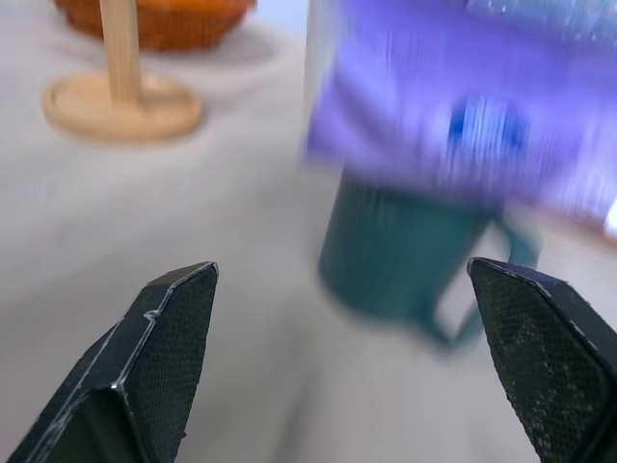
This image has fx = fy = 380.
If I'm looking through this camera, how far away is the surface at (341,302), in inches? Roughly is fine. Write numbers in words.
Eight inches.

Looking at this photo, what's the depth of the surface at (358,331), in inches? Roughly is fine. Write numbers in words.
Seven inches.

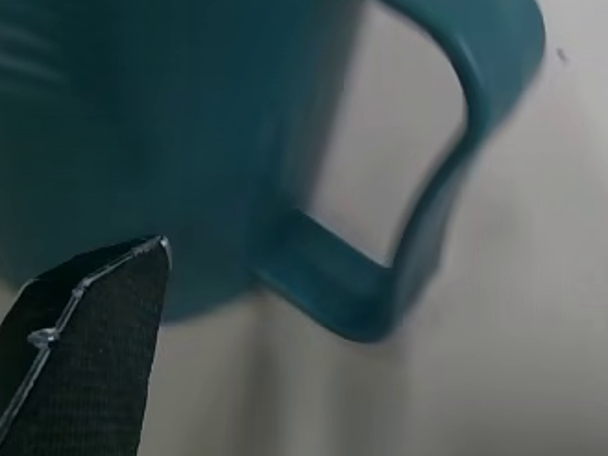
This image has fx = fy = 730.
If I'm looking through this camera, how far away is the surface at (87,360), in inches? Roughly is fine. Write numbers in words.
Three inches.

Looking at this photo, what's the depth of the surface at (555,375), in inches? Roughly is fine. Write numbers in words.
Six inches.

